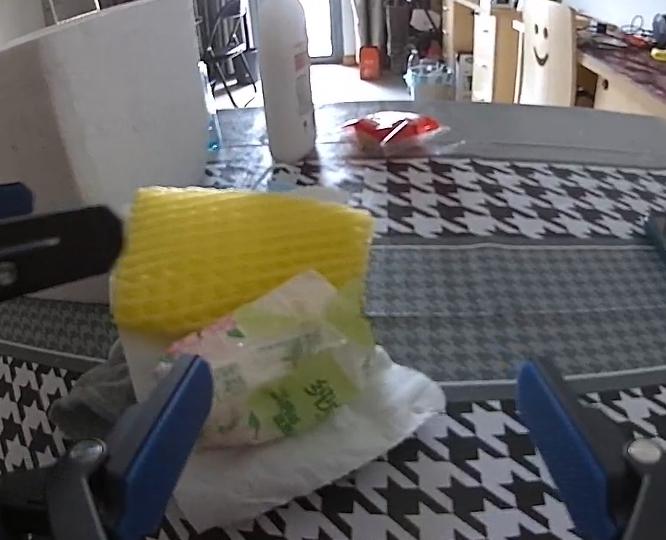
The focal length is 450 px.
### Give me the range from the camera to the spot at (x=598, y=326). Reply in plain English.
It's roughly 0.204 metres from the lens.

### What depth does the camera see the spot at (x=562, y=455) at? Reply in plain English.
0.080 metres, roughly.

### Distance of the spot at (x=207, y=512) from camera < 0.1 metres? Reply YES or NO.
NO

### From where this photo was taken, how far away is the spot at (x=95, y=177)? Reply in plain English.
Somewhere near 0.204 metres.

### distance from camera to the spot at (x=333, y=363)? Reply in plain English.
Roughly 0.160 metres from the viewpoint.

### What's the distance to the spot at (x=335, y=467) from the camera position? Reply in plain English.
0.150 metres.

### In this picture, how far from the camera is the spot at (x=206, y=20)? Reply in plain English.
Roughly 3.201 metres.

